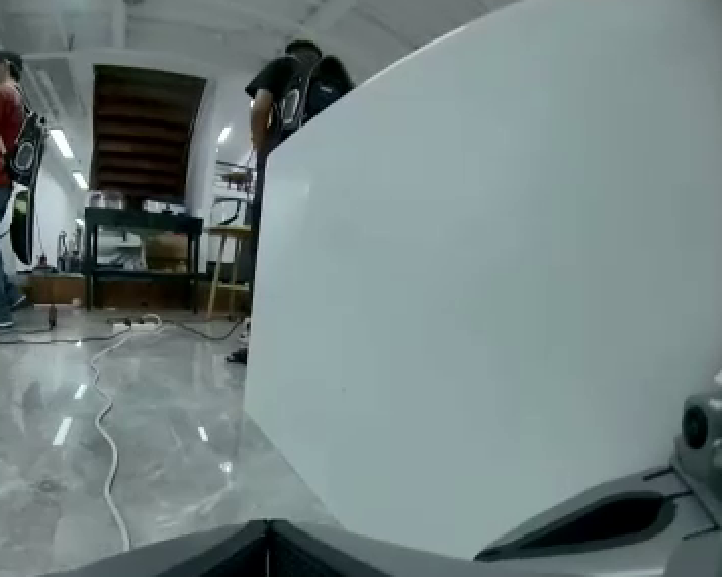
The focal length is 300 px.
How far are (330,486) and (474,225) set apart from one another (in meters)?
0.342

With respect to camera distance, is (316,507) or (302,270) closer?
(316,507)

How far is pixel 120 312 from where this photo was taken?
1.871 meters

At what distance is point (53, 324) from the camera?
1.050m

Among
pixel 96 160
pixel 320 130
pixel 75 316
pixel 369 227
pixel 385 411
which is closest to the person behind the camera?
pixel 385 411

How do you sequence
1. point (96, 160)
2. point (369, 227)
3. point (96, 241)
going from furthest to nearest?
point (96, 160) → point (96, 241) → point (369, 227)

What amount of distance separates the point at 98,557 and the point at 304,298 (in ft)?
1.404

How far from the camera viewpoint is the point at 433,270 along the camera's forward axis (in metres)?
0.297

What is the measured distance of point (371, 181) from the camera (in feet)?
1.238

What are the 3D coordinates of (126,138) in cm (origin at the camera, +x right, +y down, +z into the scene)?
(-282.6, -220.0, 324.3)

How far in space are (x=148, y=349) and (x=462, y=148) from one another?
1.172 meters

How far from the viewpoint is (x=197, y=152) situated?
11.760ft

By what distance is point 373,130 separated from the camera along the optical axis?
0.381m

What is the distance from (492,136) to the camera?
266mm

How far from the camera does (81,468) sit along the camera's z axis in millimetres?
253

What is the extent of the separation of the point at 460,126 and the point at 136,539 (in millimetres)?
526

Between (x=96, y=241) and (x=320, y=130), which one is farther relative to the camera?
(x=96, y=241)

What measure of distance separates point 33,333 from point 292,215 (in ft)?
4.644

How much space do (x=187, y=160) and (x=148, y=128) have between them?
707mm

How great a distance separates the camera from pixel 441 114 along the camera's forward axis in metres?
0.307

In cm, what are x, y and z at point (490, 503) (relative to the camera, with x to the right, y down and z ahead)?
(11.3, 15.7, 20.5)

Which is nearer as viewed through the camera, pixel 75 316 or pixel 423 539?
pixel 423 539

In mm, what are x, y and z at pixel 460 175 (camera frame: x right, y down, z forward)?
(90, -102, 288)
